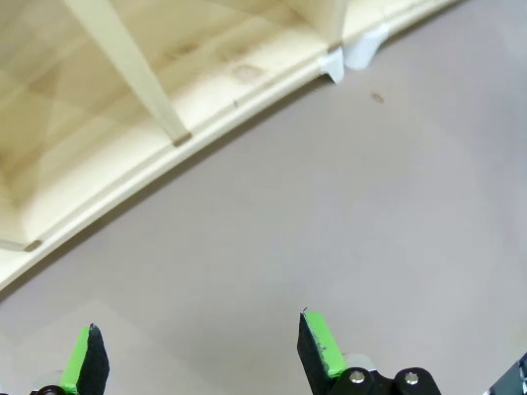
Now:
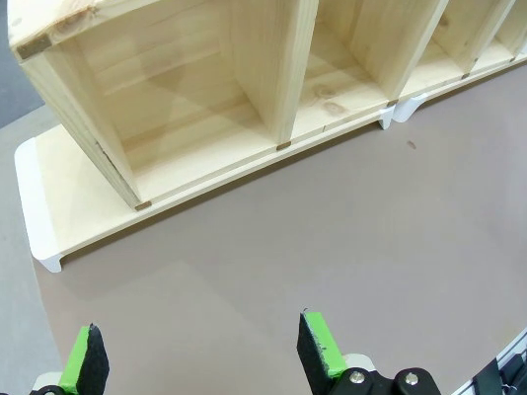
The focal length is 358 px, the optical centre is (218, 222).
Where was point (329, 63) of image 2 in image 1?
[238, 10]
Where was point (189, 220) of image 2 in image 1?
[98, 245]
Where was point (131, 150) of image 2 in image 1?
[15, 180]
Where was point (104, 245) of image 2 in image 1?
[22, 284]
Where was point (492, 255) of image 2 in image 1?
[502, 236]
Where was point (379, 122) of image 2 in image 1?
[327, 76]
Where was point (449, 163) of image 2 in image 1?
[433, 115]
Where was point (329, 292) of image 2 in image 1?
[272, 317]
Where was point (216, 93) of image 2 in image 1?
[97, 86]
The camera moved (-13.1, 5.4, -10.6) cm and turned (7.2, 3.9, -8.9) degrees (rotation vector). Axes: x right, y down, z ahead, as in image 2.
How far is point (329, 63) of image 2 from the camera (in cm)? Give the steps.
In image 1: (238, 10)
Lens distortion: too large to triangulate
Estimated depth ≈ 47.1 cm
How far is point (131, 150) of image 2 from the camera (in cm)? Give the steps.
In image 1: (15, 180)
Lens distortion: too large to triangulate
Estimated depth ≈ 44.5 cm
